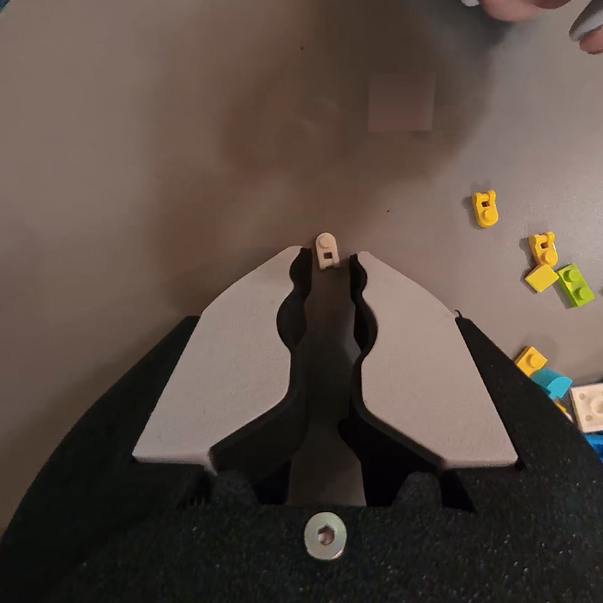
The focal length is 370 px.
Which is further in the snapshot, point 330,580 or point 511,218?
point 511,218

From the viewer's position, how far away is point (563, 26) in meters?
0.15

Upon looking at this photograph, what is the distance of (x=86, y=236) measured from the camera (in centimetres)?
14.9

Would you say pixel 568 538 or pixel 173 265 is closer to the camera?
pixel 568 538

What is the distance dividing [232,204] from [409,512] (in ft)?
0.41

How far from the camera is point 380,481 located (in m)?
0.14

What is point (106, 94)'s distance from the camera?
0.15 metres

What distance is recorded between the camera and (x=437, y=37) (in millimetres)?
152

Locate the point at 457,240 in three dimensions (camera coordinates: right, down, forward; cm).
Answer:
(6.5, -2.6, 14.5)

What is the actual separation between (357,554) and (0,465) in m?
0.15

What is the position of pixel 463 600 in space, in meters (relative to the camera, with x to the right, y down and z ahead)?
(0.020, 0.035, 0.044)

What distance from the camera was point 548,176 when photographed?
5.71 inches

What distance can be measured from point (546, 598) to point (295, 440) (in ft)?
0.15

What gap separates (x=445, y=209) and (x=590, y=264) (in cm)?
6.4

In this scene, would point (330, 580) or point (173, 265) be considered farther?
point (173, 265)

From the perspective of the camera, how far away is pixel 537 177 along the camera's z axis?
5.72 inches

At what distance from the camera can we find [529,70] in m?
0.15
